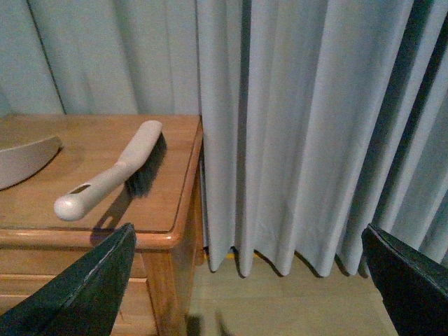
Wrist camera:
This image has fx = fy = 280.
Point to a brush, then give the depth in mm. Answer in JSON.
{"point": [133, 164], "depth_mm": 380}
